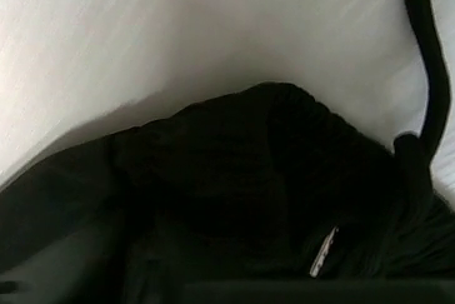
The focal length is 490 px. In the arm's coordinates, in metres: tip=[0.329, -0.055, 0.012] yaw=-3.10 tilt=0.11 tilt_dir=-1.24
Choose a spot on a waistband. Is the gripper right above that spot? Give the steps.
Waistband: at (254, 160)
Going straight down, the gripper lands at: (144, 197)
Offset right in the picture ≈ 0.029 m
Offset up in the picture ≈ 0.025 m
Picture right, in the arm's axes = (cos(yaw), sin(yaw)) = (cos(-3.10), sin(-3.10)) = (-0.999, -0.042)
Picture up, in the arm's axes = (-sin(yaw), cos(yaw)) = (0.042, -0.999)
Move = offset right · picture right + offset up · picture up = 0.029 · (-0.999, -0.042) + 0.025 · (0.042, -0.999) = (-0.028, -0.026) m
Goal = tip + move = (0.329, -0.055) + (-0.028, -0.026) = (0.301, -0.081) m
Distance to move = √((-0.028)² + (-0.026)²) = 0.038 m
Lined up (within 0.02 m)? 0.038 ≥ 0.02, so no
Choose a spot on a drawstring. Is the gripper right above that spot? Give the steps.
Drawstring: at (438, 75)
Going straight down, the gripper lands at: (144, 197)
Offset right in the picture ≈ 0.069 m
Offset up in the picture ≈ 0.048 m
Picture right, in the arm's axes = (cos(yaw), sin(yaw)) = (cos(-3.10), sin(-3.10)) = (-0.999, -0.042)
Picture up, in the arm's axes = (-sin(yaw), cos(yaw)) = (0.042, -0.999)
Move = offset right · picture right + offset up · picture up = 0.069 · (-0.999, -0.042) + 0.048 · (0.042, -0.999) = (-0.067, -0.051) m
Goal = tip + move = (0.329, -0.055) + (-0.067, -0.051) = (0.262, -0.106) m
Distance to move = √((-0.067)² + (-0.051)²) = 0.084 m
Lined up (within 0.02 m)? 0.084 ≥ 0.02, so no
